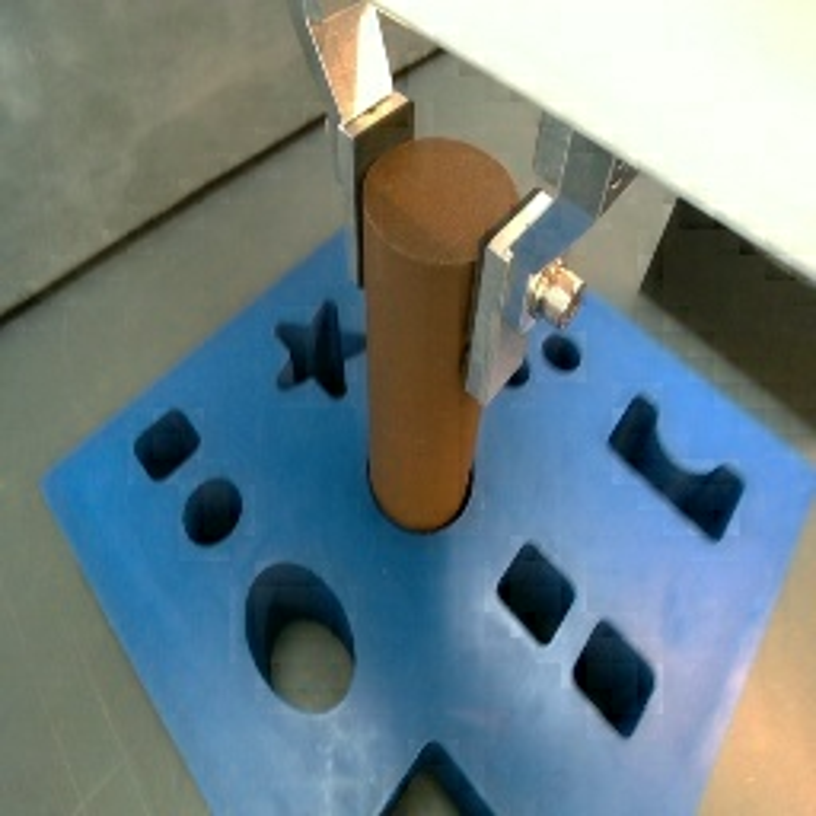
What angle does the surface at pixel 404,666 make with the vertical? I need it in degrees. 90
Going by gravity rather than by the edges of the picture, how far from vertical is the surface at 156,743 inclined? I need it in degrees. 90
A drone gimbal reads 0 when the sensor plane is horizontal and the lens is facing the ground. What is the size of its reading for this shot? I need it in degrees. 37
